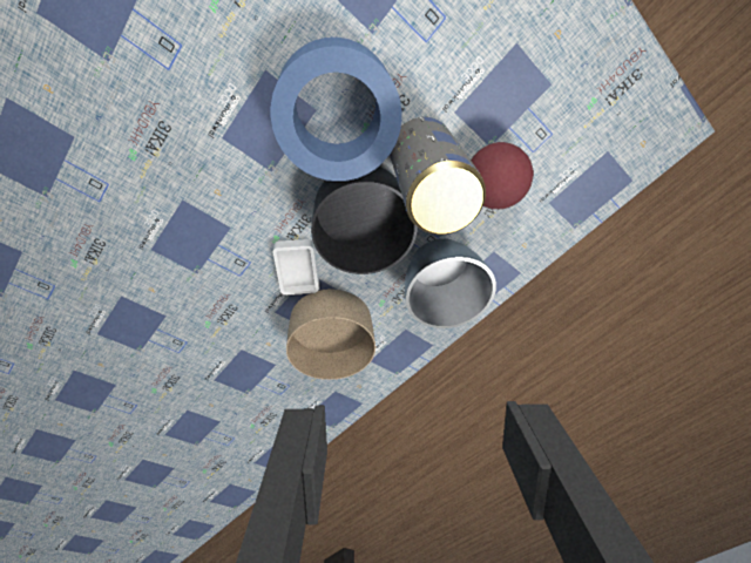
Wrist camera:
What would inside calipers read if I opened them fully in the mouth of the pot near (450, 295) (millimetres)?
97
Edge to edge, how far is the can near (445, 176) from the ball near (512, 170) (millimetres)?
12
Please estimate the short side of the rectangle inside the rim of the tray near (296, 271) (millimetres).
38
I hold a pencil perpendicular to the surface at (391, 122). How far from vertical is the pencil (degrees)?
0
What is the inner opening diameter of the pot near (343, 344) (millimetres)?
108
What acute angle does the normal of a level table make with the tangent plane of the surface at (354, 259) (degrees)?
3
